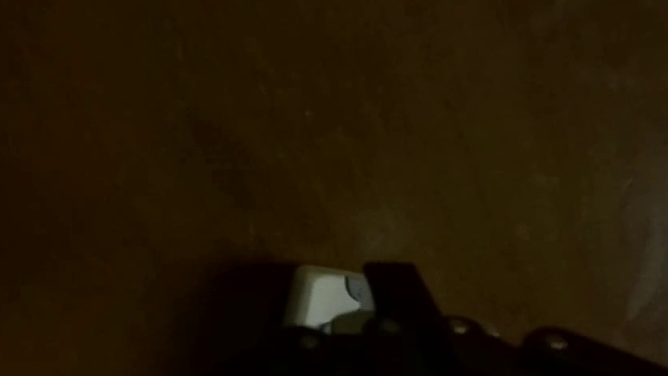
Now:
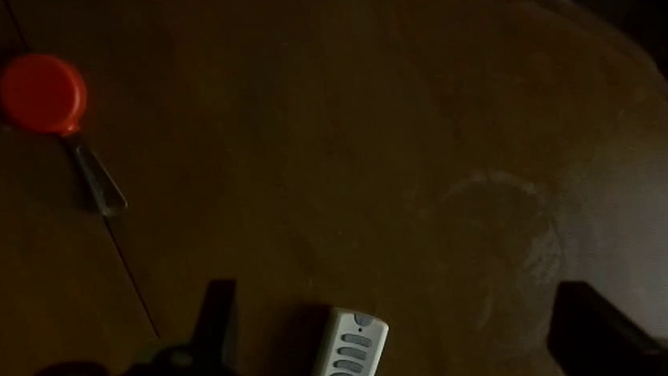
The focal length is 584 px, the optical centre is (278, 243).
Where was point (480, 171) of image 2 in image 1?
out of view
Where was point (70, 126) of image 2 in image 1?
out of view
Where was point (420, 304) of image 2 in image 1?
[500, 265]
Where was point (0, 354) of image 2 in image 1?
out of view
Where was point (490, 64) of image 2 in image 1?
out of view
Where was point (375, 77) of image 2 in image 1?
out of view
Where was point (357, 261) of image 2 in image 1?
[352, 175]
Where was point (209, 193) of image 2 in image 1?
[3, 31]
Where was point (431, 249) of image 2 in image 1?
[518, 142]
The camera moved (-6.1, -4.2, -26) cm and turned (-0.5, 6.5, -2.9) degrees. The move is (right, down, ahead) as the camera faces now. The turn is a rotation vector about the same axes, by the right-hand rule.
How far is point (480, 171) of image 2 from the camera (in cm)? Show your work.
In image 1: out of view, so can't triangulate
Estimated depth ≈ 48.6 cm
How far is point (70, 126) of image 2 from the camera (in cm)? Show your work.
In image 1: out of view, so can't triangulate
Estimated depth ≈ 38.9 cm
